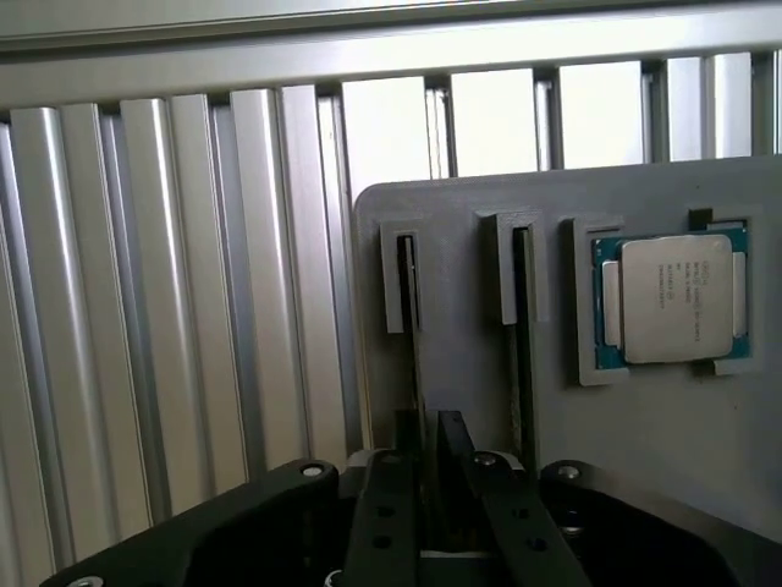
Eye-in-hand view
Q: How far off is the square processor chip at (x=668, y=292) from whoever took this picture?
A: around 160 mm
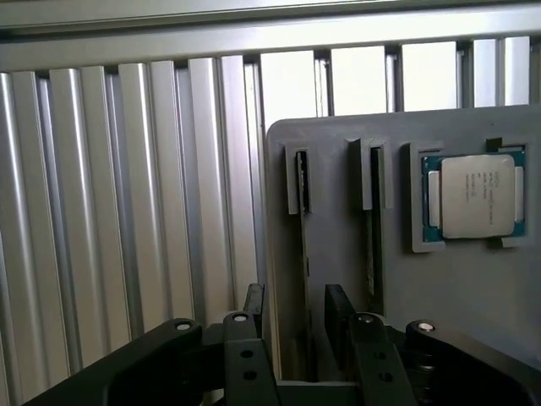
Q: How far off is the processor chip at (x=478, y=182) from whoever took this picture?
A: around 169 mm
